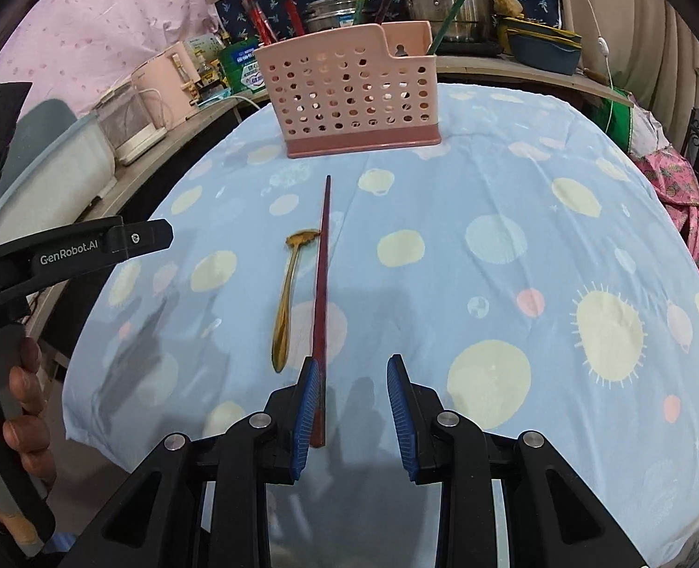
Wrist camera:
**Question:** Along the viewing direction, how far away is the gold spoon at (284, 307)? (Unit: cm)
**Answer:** Around 19 cm.

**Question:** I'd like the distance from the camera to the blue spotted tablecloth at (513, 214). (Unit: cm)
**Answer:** Depth: 19 cm.

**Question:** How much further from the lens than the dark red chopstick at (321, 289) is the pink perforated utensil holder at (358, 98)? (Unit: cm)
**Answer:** Around 6 cm deeper.

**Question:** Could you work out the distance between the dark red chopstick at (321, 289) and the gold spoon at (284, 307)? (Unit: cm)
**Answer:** It comes to 3 cm.

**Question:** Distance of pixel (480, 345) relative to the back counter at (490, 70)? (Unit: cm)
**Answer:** Somewhere around 67 cm.

